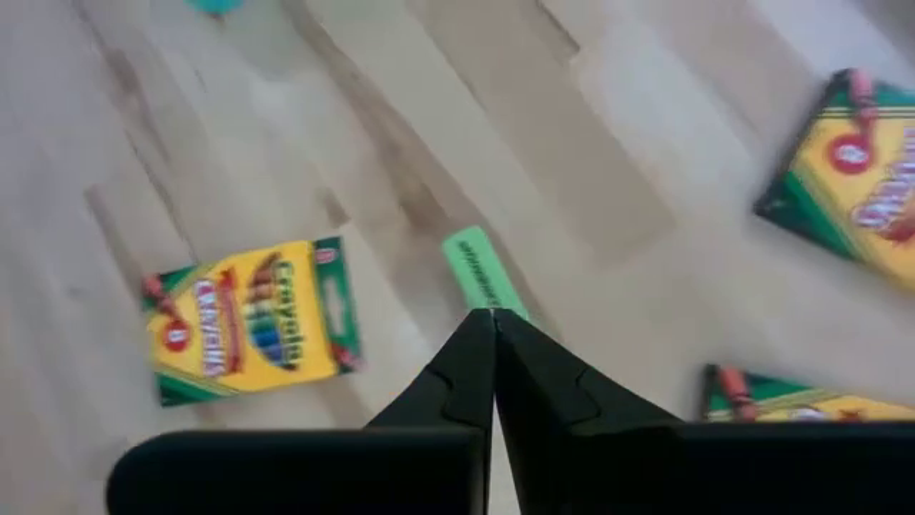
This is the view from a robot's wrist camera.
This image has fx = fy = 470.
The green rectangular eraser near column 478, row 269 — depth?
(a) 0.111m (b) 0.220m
(b)
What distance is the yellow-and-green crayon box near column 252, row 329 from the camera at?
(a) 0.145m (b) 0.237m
(b)
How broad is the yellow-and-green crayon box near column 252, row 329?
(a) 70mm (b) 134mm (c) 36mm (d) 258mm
(a)
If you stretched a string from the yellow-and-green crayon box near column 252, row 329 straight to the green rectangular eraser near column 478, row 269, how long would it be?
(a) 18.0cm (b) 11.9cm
(b)
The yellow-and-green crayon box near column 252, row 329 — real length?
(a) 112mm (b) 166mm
(a)
